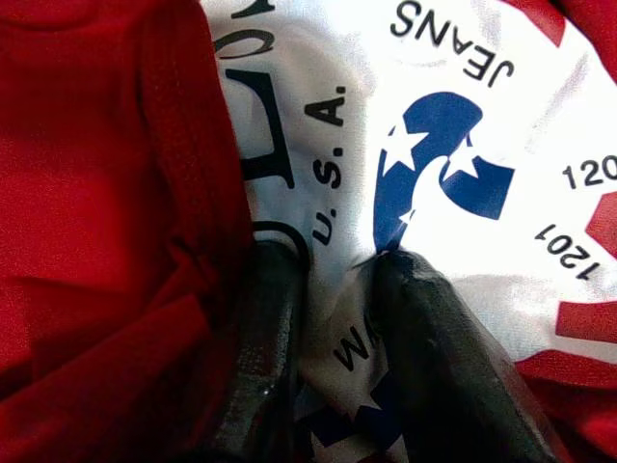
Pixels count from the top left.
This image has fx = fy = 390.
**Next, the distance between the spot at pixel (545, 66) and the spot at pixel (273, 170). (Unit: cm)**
approx. 6.9 centimetres

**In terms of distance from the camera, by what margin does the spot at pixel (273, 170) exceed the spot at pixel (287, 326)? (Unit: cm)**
approx. 2.3 centimetres

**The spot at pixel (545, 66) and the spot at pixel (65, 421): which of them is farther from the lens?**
the spot at pixel (545, 66)

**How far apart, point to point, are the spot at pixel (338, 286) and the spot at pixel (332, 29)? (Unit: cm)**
approx. 5.6 centimetres

